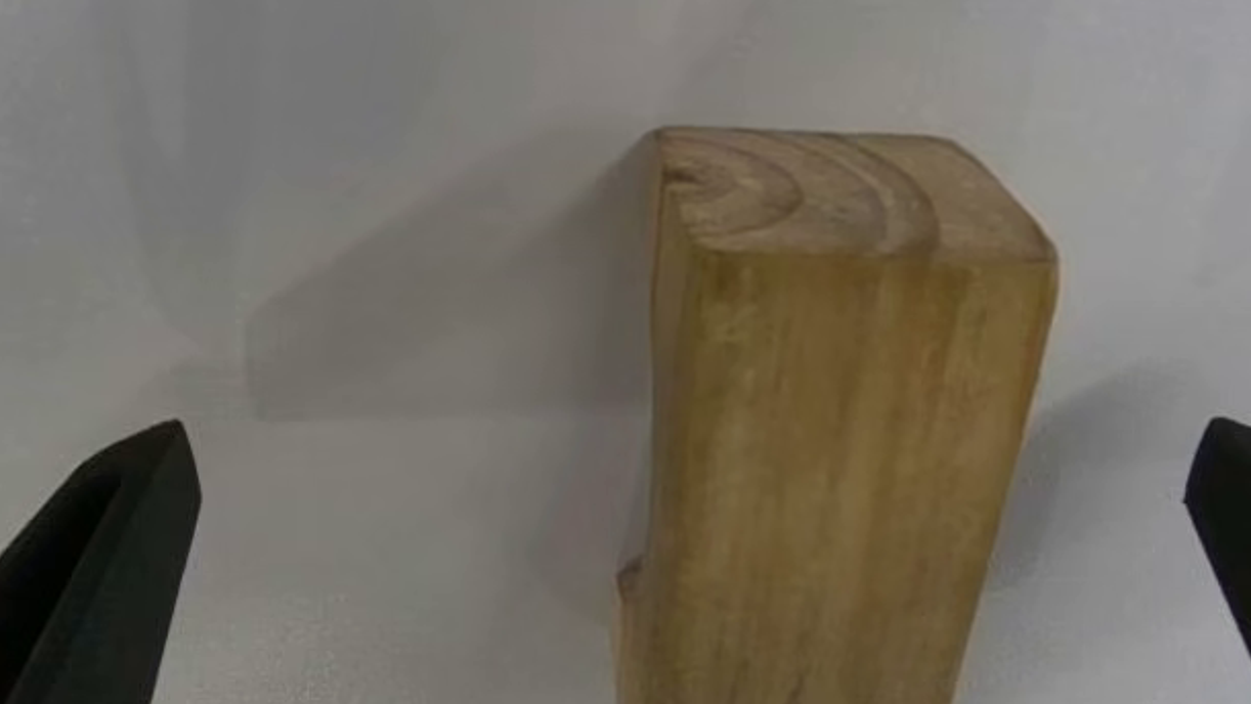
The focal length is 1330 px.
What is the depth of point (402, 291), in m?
0.131
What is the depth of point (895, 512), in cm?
11.0
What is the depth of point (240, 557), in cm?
14.7
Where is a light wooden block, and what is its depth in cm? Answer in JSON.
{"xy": [854, 271], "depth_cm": 9.8}
